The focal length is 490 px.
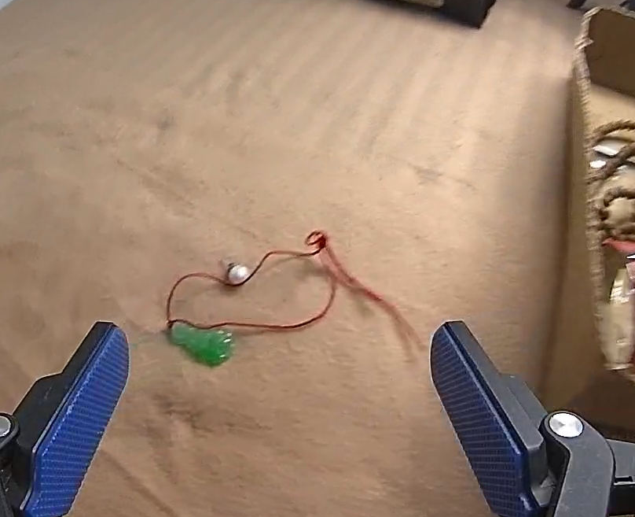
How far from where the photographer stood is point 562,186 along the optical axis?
24.8 cm

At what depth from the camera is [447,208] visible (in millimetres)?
244

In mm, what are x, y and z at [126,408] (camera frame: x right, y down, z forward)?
(-82, 68, 194)

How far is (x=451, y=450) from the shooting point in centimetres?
18.1

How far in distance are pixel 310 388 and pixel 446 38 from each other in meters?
0.27

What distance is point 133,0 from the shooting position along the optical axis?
378 millimetres

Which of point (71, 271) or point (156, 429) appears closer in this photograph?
point (156, 429)

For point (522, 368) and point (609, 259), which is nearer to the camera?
point (609, 259)

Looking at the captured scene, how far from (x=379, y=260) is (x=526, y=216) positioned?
3.30 inches

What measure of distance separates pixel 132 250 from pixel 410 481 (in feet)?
0.56

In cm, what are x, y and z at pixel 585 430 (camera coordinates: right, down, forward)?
(4.8, 3.2, 7.4)

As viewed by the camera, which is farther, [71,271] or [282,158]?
[282,158]

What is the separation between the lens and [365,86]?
0.978ft

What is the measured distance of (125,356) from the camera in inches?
4.31

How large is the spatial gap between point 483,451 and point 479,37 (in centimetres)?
33.3

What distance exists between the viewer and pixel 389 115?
0.28 meters

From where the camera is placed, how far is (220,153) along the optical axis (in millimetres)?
270
